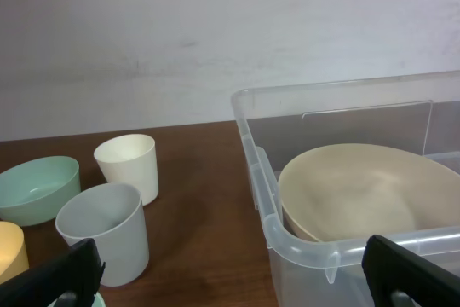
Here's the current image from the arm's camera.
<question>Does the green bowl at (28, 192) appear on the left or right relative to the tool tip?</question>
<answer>Left</answer>
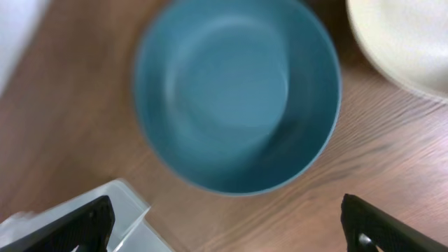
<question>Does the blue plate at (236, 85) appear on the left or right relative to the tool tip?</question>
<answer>Right</answer>
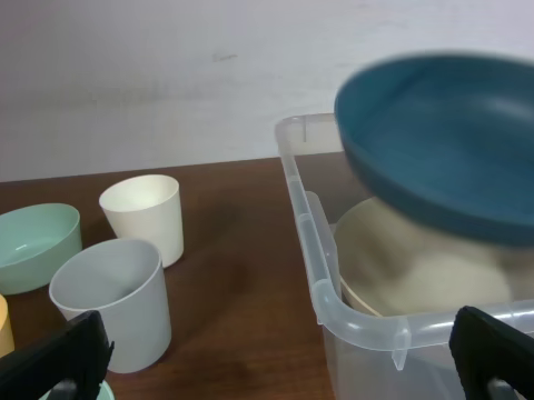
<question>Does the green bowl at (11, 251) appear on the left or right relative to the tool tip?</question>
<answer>Left</answer>
